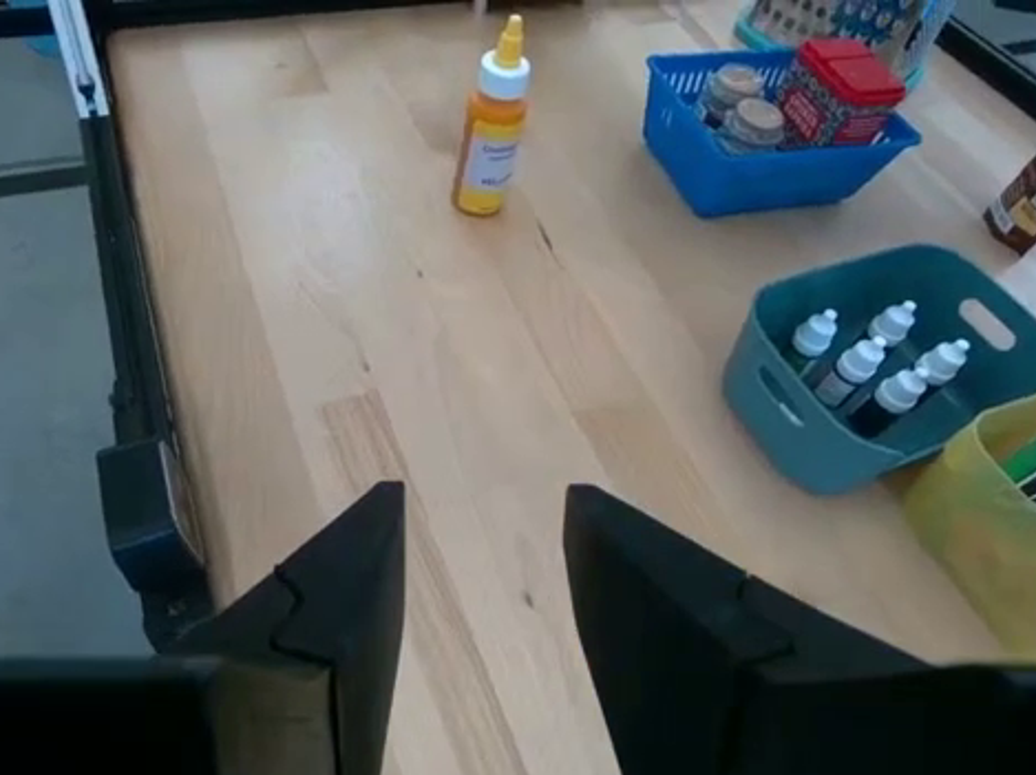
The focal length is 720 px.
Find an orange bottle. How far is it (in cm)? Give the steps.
Position in the image: (504, 76)
Opposite edges: (469, 109), (523, 121)
Size in the image = sqrt((523 - 469)^2 + (121 - 109)^2) = 55 px
Physical size: about 3.1 cm
Distance = focal length * physical size / size in the image = 720 * 3.1 / 55 = 40.6 cm
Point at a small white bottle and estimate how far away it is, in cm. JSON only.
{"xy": [862, 356], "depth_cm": 36.5}
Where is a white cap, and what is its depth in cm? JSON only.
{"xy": [893, 323], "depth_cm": 38.3}
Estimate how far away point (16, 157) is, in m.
1.64
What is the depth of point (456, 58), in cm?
56.1
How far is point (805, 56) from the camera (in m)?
0.46
